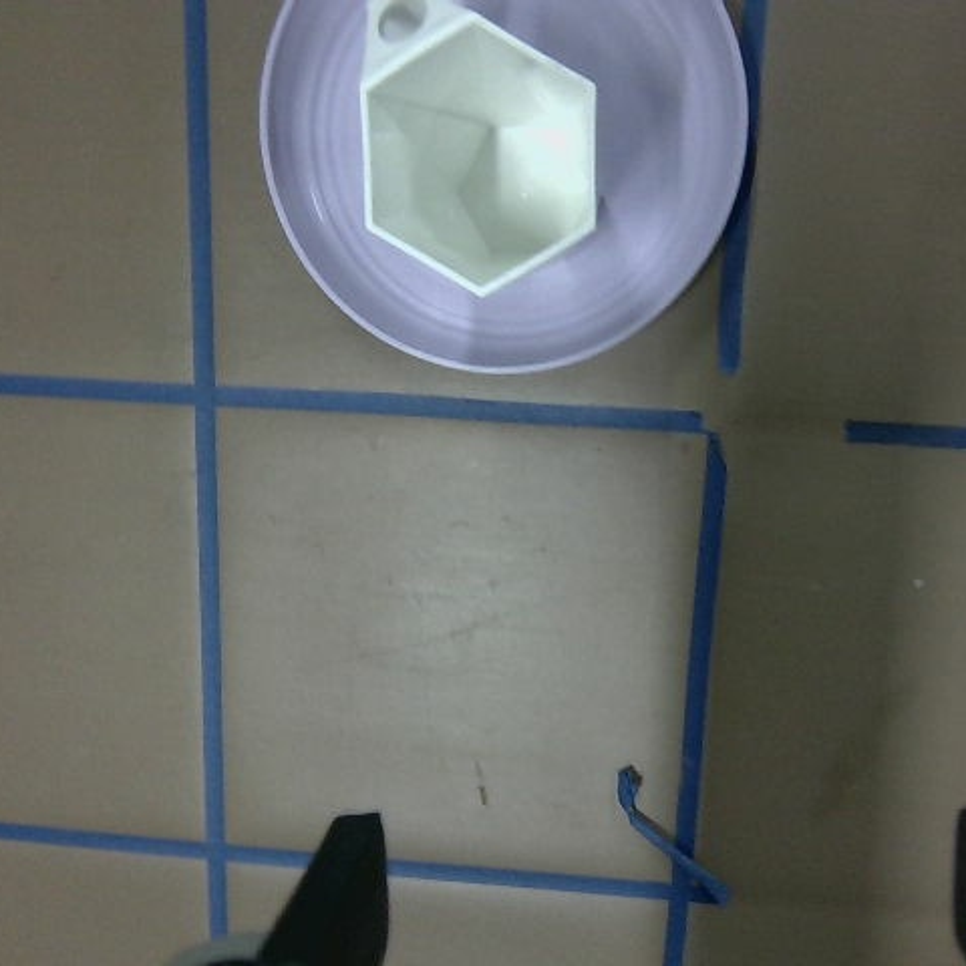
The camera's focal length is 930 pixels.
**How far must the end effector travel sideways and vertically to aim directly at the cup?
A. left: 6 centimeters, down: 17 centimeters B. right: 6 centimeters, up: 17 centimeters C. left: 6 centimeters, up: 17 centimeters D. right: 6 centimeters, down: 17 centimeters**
C

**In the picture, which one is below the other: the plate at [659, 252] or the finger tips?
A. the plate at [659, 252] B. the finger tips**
B

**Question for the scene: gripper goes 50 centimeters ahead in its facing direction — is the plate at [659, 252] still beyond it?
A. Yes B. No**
B

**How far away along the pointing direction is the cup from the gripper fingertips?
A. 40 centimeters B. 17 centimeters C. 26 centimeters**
C

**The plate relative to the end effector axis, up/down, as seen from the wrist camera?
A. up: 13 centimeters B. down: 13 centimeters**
A

